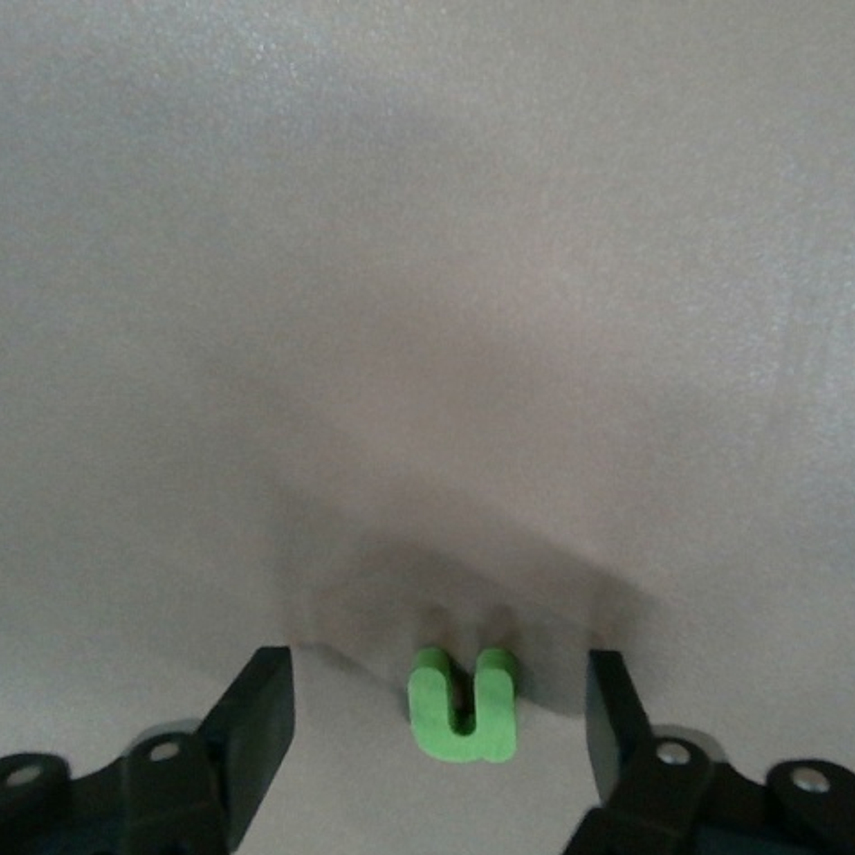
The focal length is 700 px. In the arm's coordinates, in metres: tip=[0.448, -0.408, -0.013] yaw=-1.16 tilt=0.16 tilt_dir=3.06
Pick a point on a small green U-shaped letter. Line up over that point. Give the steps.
Small green U-shaped letter: pixel (450, 735)
Going straight down, the gripper lands at: (438, 704)
Offset right in the image ≈ 0.004 m
Offset up in the image ≈ 0.001 m
Image right, in the arm's axes = (cos(yaw), sin(yaw)) = (cos(-1.16), sin(-1.16)) = (0.399, -0.917)
Image up, in the arm's axes = (-sin(yaw), cos(yaw)) = (0.917, 0.399)
Move = offset right × image right + offset up × image up = 0.004 × (0.399, -0.917) + 0.001 × (0.917, 0.399) = (0.003, -0.003) m
New position = tip + move = (0.448, -0.408) + (0.003, -0.003) = (0.451, -0.411) m
Distance to move = √(0.003² + (-0.003)²) = 0.004 m
Already lined up (within 0.02 m)? 0.004 < 0.02, so yes
